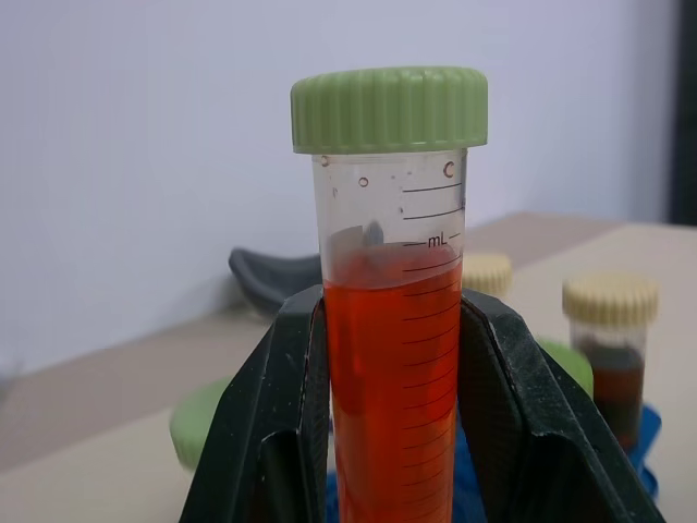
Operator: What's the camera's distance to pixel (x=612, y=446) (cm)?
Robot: 6.0 cm
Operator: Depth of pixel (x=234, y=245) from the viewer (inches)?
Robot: 21.6 in
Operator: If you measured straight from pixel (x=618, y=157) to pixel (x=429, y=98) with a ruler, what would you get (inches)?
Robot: 42.0 in
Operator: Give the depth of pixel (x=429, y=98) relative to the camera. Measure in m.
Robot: 0.064 m
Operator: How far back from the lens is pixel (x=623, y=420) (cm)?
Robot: 18.1 cm
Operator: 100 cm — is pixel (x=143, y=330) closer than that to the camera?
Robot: yes
